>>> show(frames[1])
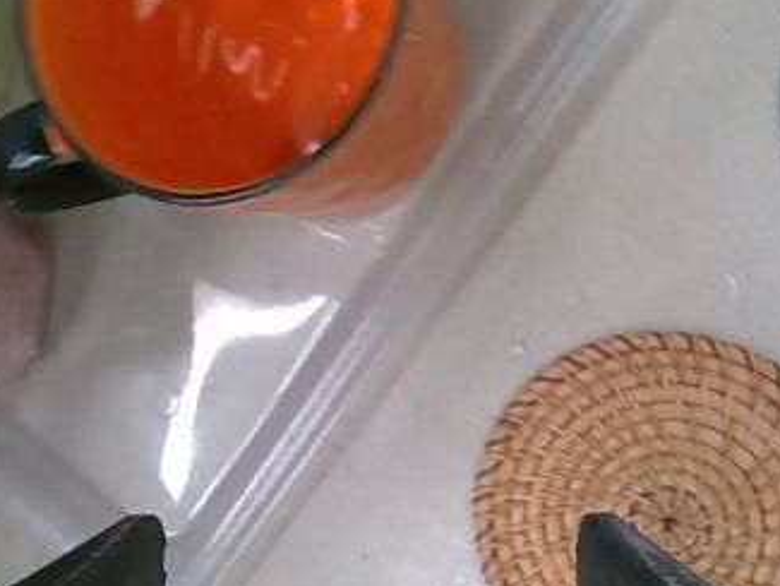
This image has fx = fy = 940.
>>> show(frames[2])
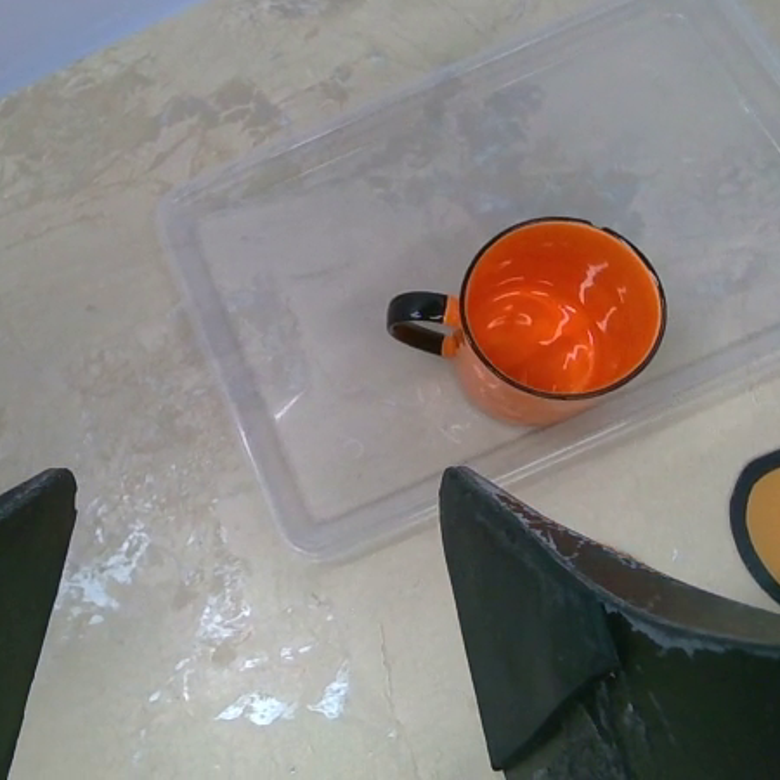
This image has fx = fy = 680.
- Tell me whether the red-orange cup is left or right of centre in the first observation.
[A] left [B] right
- [A]
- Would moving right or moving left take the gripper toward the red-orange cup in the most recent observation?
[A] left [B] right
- [B]
